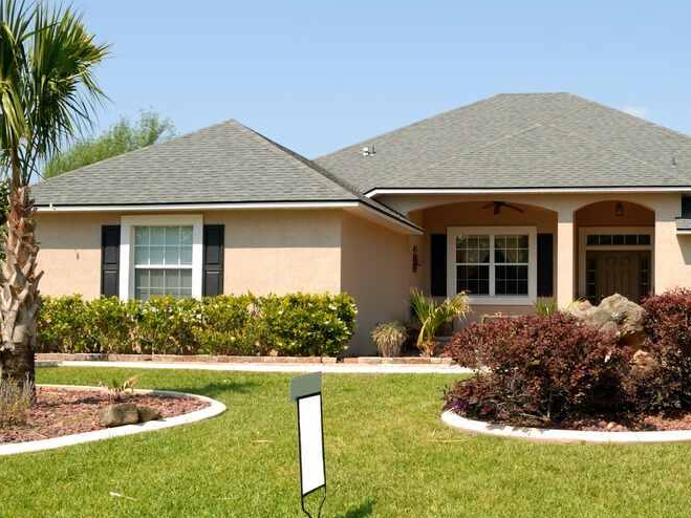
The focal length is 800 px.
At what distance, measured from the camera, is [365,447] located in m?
7.85

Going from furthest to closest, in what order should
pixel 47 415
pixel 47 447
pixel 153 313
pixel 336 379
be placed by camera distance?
1. pixel 153 313
2. pixel 336 379
3. pixel 47 415
4. pixel 47 447

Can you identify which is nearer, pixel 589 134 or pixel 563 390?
pixel 563 390

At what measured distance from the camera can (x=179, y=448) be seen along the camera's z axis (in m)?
7.86

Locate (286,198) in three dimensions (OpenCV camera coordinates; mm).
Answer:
(-1124, -1196, 16198)

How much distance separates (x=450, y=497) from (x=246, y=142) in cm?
1438

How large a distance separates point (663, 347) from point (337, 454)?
13.0 feet

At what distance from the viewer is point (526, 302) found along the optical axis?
66.7 feet

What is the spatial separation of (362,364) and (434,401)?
16.4 ft

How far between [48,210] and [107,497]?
12.9 meters

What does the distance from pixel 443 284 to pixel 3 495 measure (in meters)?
16.1

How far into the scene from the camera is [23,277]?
9911mm

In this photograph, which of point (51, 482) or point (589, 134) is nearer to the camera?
point (51, 482)

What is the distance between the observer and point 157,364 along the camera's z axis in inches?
610

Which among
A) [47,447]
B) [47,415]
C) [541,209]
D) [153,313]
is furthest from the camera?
[541,209]

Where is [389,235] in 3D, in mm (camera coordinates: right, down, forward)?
(1132, -592, 20194)

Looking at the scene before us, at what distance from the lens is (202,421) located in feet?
30.6

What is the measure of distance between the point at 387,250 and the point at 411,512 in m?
14.3

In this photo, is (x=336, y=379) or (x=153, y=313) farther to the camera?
(x=153, y=313)

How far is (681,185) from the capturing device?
17014mm

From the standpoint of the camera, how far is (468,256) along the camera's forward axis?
21407 millimetres

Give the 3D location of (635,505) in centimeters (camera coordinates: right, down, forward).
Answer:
(213, 181, 570)

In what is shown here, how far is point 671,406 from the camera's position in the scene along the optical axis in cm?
880
